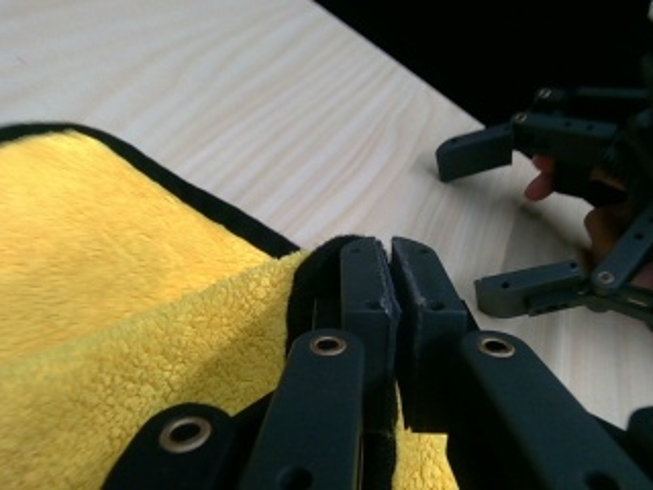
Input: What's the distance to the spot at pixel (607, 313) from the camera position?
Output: 23.3 cm
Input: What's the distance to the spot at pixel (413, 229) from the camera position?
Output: 21.1 cm
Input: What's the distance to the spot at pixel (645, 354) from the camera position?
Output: 22.6 cm
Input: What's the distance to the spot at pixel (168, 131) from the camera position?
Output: 18.2 cm
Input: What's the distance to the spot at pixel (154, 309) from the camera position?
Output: 11.5 cm
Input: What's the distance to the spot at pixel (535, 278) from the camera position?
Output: 16.9 cm
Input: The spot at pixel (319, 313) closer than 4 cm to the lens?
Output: No
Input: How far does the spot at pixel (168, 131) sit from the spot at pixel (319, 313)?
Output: 12.6 cm
